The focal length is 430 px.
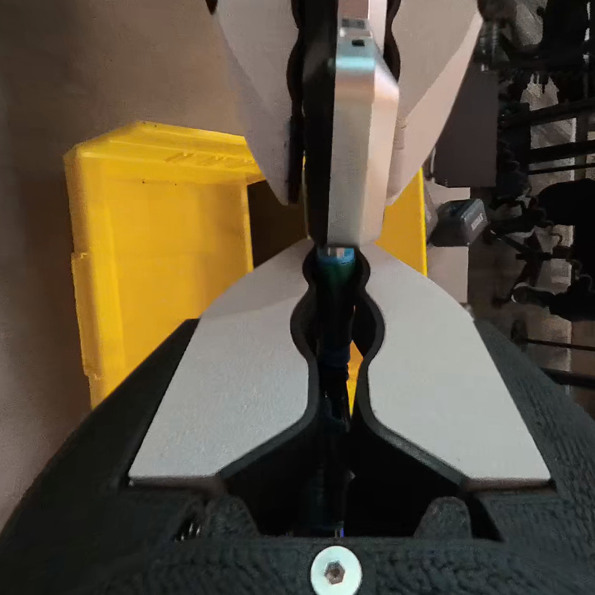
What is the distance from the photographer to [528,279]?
2408mm

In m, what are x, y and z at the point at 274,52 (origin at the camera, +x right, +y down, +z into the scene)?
(-0.005, -0.066, 0.111)

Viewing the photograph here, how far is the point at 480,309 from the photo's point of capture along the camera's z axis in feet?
7.625

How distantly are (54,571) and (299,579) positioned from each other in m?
0.031

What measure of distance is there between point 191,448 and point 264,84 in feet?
0.294

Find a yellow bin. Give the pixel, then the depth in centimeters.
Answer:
[161, 252], 34.9 centimeters

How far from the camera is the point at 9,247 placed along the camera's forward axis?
0.288 meters

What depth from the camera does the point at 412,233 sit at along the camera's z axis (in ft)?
1.392

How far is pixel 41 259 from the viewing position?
299mm

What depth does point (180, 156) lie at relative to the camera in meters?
0.283

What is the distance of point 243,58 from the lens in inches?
4.43

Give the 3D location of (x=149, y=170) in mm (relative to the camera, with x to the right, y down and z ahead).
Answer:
(-102, -93, 313)

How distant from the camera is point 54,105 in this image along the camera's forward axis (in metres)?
0.297

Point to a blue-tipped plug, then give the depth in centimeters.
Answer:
(335, 264), 10.9 centimeters
